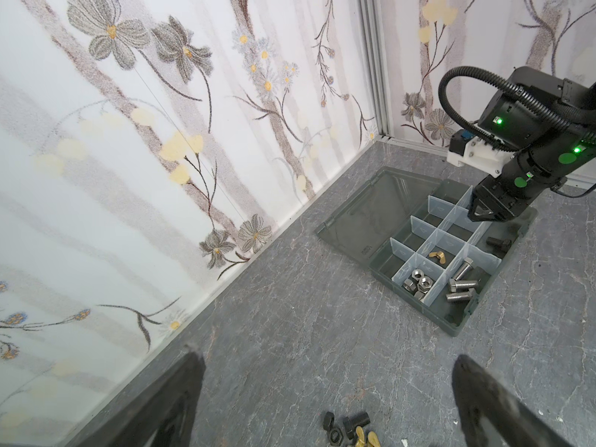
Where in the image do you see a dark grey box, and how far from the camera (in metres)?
(452, 328), 0.381 metres

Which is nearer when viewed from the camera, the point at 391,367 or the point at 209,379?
the point at 391,367

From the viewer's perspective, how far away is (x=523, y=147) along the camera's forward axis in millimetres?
261

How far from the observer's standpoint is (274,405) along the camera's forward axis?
445 millimetres

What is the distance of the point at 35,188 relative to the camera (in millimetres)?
440

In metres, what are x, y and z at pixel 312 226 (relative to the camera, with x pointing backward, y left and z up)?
(-0.687, -0.045, -0.007)

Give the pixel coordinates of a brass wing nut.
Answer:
(438, 255)

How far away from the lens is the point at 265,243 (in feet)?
2.441

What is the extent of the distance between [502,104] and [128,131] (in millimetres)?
574

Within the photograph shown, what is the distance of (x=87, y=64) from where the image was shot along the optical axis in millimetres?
422

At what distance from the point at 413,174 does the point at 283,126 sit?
0.378m

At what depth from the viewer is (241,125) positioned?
592mm

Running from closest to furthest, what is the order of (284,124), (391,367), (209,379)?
(391,367)
(209,379)
(284,124)

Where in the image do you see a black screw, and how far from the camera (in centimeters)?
(498, 244), 46.1 centimeters

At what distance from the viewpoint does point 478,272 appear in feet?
1.437

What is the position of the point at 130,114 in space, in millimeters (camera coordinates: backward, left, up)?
(-474, 291, 180)

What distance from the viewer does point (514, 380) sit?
0.338 meters

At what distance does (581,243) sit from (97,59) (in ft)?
2.919

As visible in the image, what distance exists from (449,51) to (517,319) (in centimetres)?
59.5

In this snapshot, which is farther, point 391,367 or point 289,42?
point 289,42
